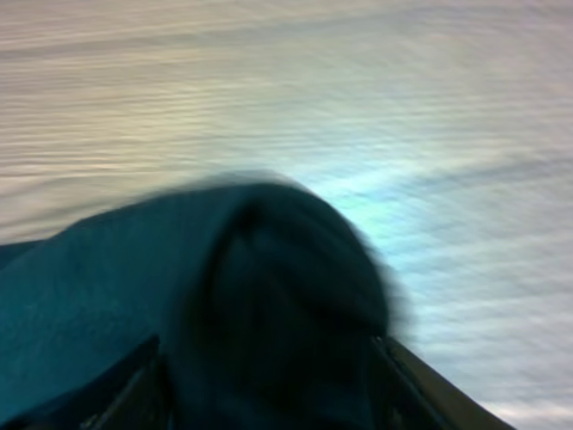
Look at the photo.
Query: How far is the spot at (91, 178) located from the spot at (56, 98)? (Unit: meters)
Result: 0.060 metres.
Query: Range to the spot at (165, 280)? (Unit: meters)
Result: 0.211 metres.
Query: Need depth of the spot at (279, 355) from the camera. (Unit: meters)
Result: 0.195 metres.
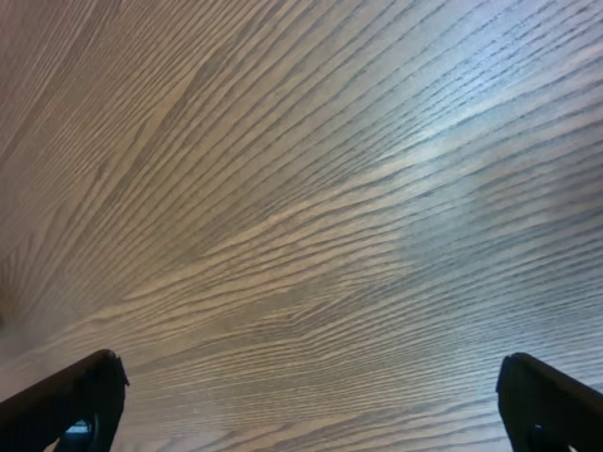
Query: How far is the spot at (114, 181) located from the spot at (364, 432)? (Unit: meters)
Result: 0.305 metres.
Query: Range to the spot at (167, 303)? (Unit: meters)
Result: 0.390 metres.
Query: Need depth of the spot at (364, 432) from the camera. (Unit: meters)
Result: 0.310 metres.
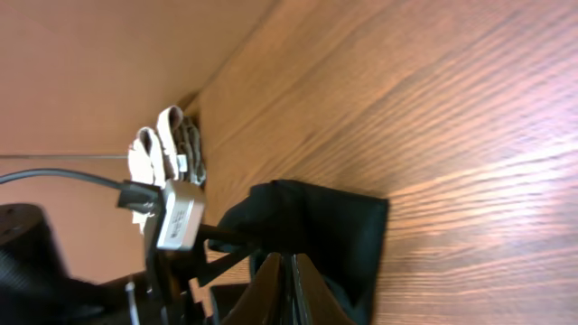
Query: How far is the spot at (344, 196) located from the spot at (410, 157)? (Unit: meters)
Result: 0.095 metres.
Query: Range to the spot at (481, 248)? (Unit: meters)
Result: 0.273 metres.
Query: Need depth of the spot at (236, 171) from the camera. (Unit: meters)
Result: 0.586 metres.
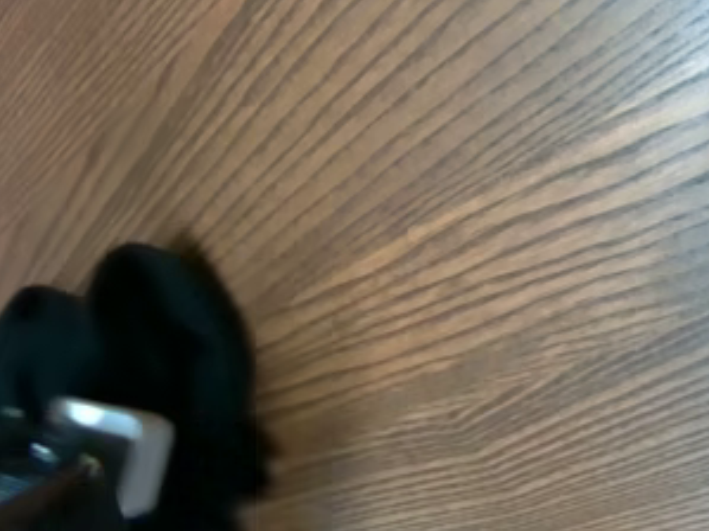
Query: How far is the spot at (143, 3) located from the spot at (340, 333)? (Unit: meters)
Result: 0.170 metres.
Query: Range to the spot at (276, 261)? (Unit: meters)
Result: 0.353 metres.
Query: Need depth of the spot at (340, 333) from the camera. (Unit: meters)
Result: 0.343 metres.
